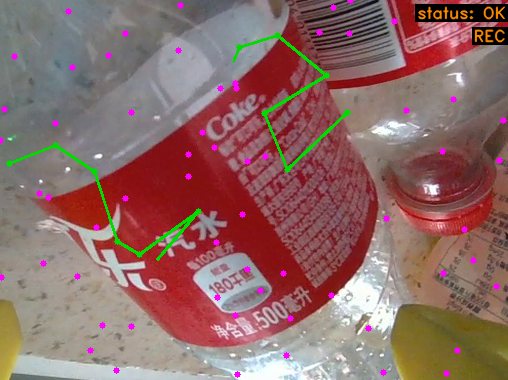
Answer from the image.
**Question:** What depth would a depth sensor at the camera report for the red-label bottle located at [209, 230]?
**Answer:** 3 inches

